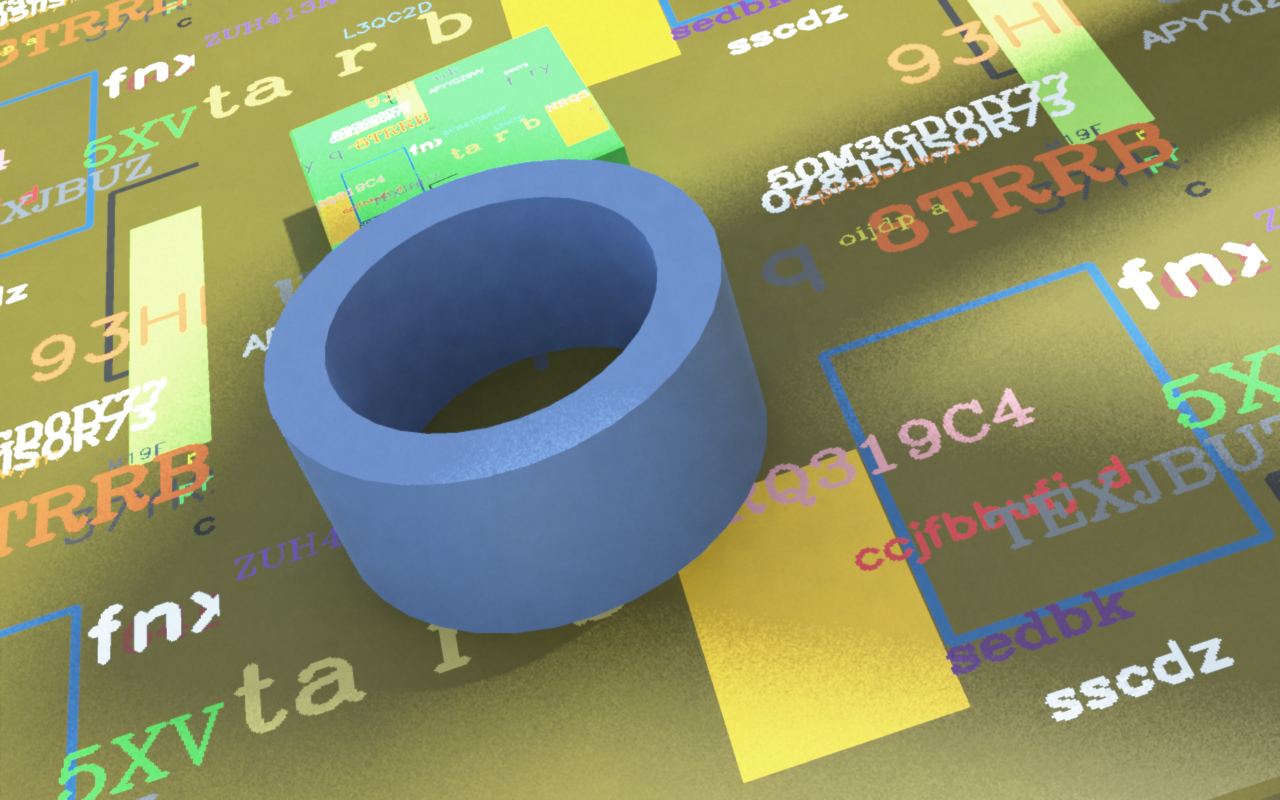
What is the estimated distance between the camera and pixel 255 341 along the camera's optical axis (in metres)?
0.497

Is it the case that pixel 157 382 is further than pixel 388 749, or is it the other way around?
pixel 157 382

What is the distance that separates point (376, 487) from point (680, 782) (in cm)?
8.5

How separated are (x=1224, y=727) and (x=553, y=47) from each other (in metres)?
0.271

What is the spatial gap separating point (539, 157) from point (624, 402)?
0.127m

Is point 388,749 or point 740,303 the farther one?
point 740,303

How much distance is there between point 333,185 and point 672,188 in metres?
0.118

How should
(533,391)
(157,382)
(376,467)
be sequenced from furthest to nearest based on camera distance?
(157,382) > (533,391) > (376,467)

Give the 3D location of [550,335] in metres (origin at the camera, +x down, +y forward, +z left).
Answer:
(-0.016, 0.459, 0.022)

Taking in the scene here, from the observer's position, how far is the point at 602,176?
428mm

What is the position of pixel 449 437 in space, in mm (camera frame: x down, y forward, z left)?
(8, 376, 39)

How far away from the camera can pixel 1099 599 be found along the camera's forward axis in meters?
0.366

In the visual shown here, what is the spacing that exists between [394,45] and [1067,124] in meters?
0.225

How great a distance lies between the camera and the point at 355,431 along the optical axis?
385 mm

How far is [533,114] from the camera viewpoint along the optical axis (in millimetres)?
494

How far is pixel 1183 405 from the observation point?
39.7cm

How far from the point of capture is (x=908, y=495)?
0.398 metres

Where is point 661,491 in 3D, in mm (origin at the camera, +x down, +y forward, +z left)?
(19, 384, -4)

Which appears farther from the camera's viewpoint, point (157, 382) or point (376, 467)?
point (157, 382)

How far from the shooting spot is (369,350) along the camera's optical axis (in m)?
0.430

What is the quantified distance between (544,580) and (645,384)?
48 millimetres

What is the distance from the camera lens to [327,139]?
51.1 centimetres

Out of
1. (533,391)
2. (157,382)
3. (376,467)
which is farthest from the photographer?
(157,382)
